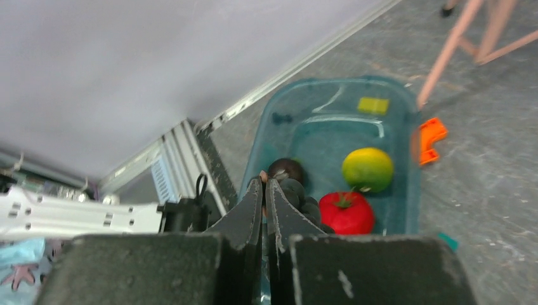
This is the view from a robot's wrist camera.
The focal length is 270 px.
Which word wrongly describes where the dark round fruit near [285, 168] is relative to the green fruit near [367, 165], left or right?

right

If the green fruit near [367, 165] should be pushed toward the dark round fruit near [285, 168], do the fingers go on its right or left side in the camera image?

right

